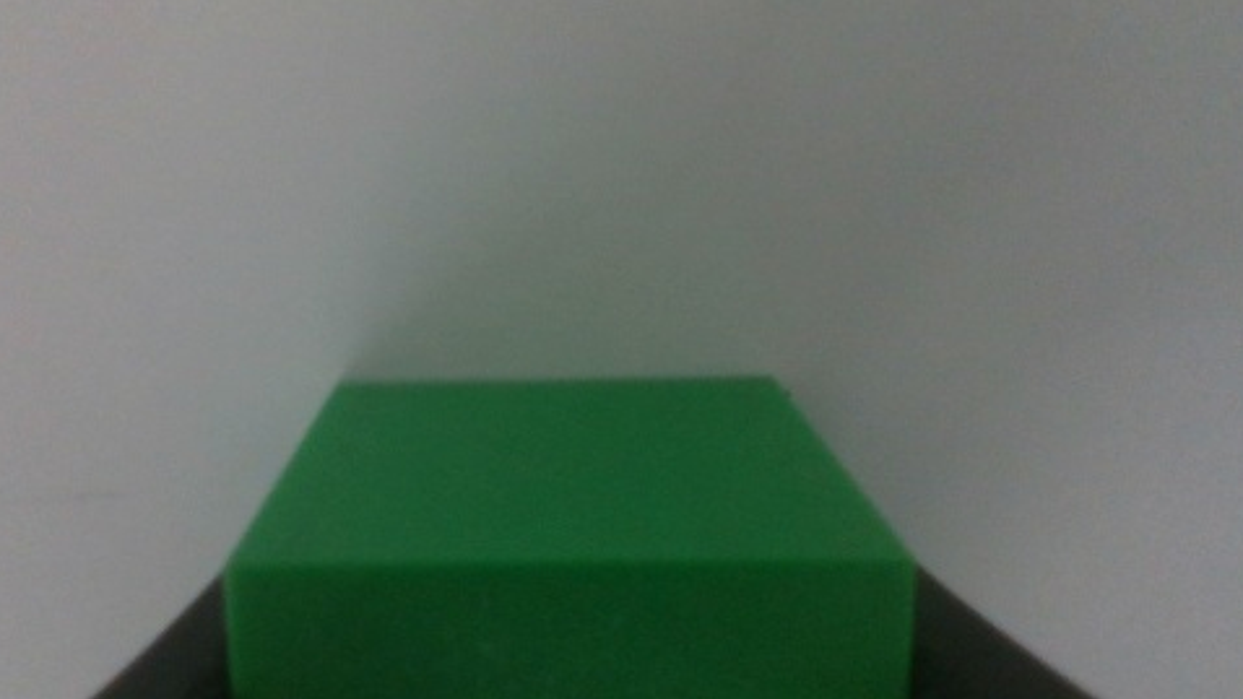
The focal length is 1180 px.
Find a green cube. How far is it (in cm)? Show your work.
Location: (568, 583)
Endpoints: (227, 592), (911, 592)
Size in pixels = 911 - 227 = 684 px
Actual size ≈ 5.4 cm
Depth = focal length * actual size / size in pixels = 1180 * 5.4 / 684 = 9.3 cm
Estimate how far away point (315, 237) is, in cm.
13.2
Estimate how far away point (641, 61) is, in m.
0.129
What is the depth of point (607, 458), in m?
0.116
